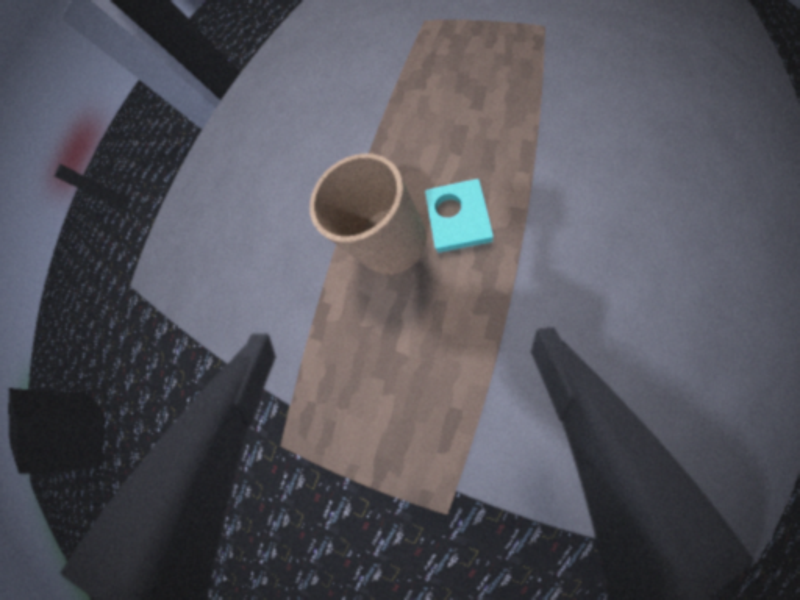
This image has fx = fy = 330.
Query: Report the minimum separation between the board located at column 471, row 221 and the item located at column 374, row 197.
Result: 0.8 cm.
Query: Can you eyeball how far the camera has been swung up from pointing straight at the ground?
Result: 19°.
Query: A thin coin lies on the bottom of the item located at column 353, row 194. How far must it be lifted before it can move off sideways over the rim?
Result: 9.9 cm.
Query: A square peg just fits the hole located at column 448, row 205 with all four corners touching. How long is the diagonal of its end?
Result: 2.9 cm.
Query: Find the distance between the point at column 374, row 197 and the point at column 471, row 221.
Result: 10.2 cm.
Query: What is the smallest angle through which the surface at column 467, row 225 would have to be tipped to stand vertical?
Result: 90°.
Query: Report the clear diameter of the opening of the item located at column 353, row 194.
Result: 7.4 cm.
